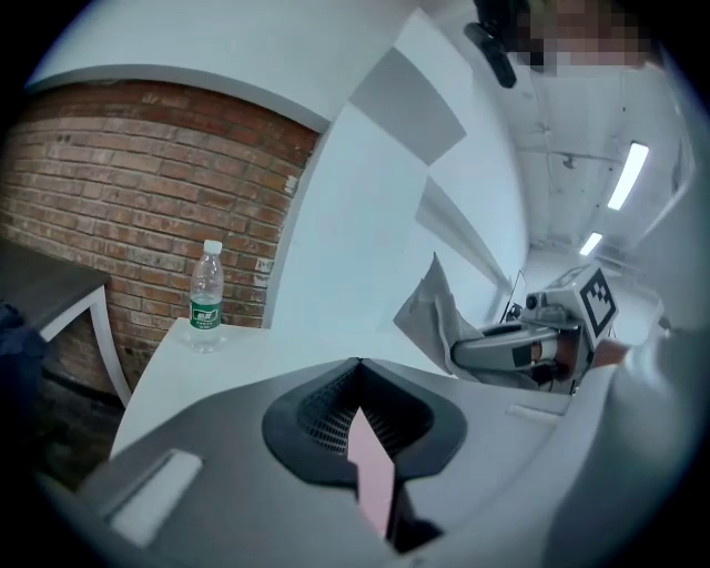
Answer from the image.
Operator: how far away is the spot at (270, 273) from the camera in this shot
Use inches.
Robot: 22.9 inches
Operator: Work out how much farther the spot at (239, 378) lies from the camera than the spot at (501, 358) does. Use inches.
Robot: 5.3 inches
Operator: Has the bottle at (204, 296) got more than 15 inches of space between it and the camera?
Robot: no
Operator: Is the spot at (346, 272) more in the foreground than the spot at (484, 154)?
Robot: yes
